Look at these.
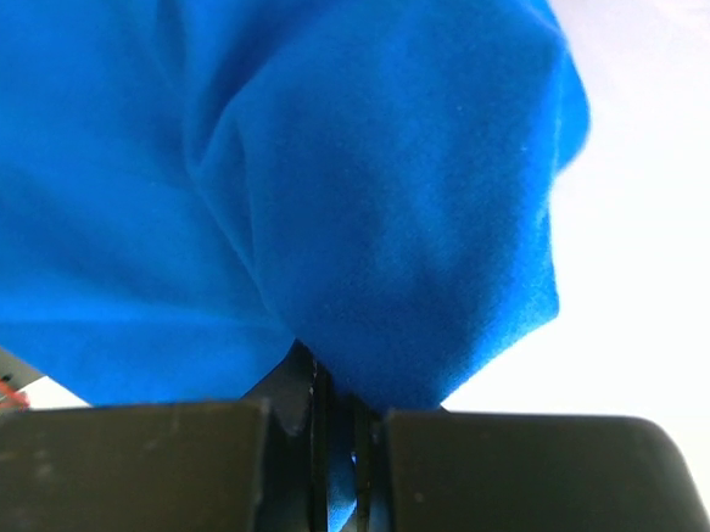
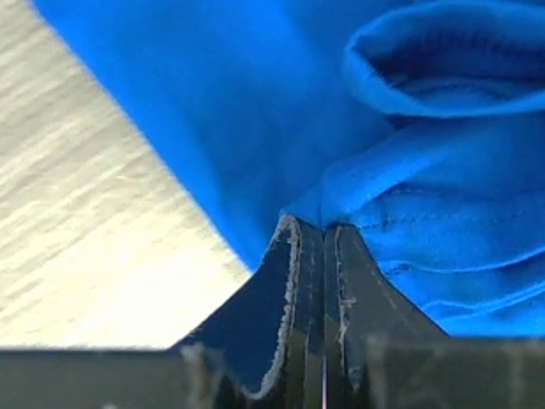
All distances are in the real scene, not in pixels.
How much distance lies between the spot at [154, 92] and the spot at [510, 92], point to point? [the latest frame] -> Approximately 8.8 cm.
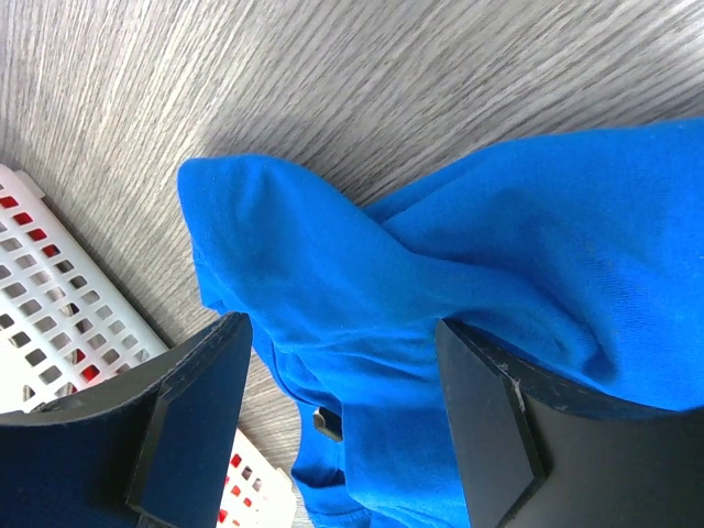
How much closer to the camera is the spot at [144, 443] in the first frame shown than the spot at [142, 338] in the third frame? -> 21.4 cm.
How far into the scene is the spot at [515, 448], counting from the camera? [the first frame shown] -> Approximately 3.3 cm.
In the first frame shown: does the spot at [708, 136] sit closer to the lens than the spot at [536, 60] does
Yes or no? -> No.
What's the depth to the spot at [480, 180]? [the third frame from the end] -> Approximately 10.9 cm.
